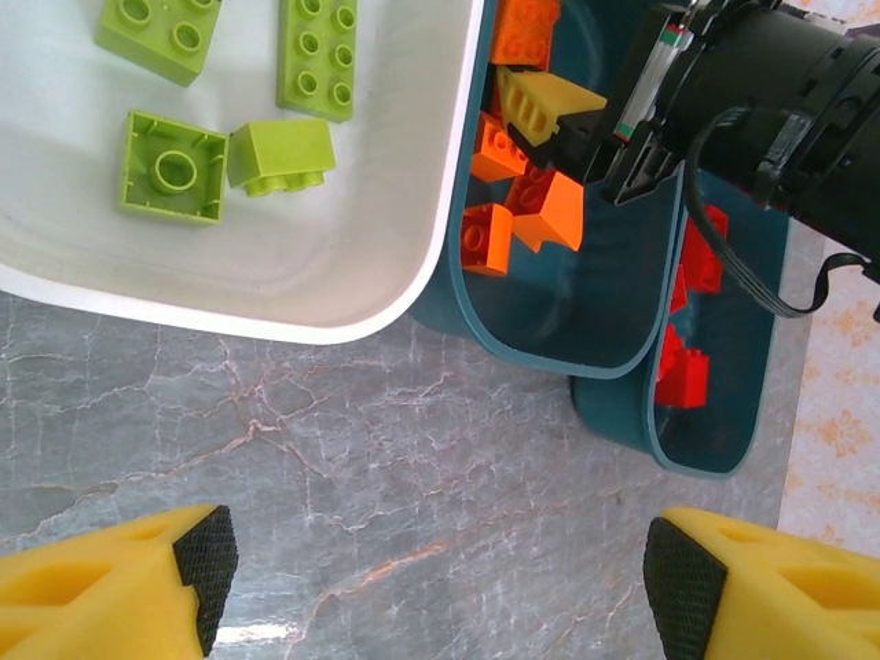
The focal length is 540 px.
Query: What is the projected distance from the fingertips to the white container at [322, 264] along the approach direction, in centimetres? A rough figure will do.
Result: ~15 centimetres
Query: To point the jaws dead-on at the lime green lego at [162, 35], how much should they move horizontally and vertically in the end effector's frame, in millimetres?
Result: 95 millimetres left, then 83 millimetres up
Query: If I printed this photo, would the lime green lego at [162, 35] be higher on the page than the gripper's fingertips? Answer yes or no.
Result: Yes
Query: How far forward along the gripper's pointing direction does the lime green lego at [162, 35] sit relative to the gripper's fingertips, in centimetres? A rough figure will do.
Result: ~14 centimetres
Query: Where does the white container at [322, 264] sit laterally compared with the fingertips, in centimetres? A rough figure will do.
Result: 5 centimetres left
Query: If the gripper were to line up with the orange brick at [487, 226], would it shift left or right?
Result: Right
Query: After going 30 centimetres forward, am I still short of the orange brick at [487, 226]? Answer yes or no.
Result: No
